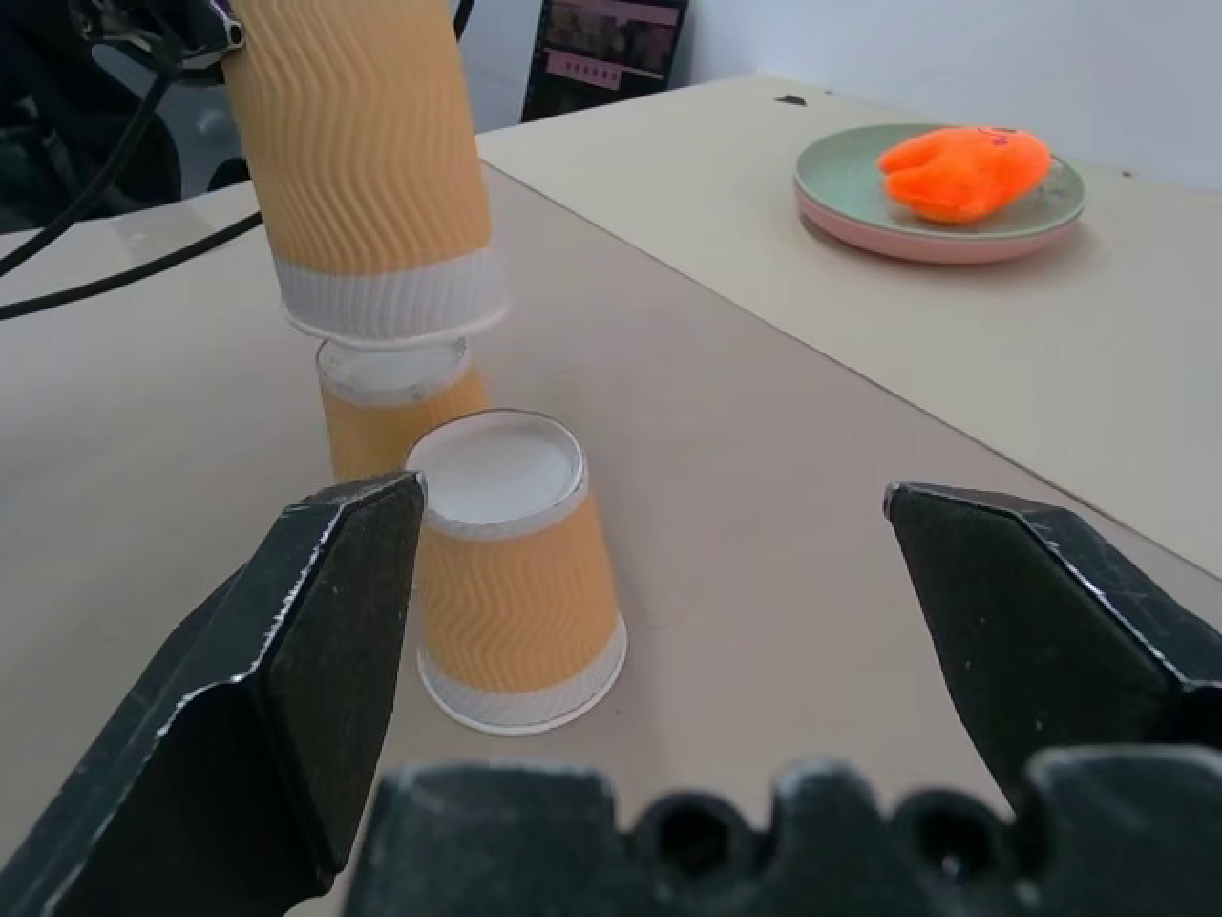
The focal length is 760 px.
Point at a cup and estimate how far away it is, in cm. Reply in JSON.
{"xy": [524, 648], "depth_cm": 22.0}
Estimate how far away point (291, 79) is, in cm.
18.3
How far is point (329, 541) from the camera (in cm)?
7.1
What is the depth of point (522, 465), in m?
0.216
